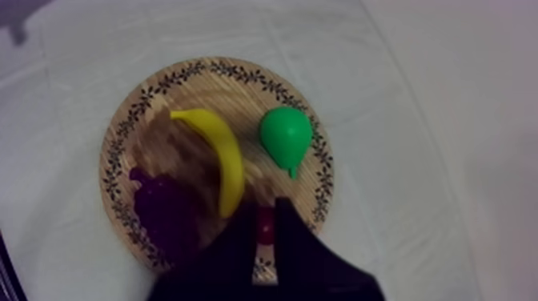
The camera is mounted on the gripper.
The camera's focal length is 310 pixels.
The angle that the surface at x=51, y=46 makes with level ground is 0°.
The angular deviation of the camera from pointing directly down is 18°.
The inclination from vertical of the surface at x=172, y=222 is 80°.
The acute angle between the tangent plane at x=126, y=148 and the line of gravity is 83°.
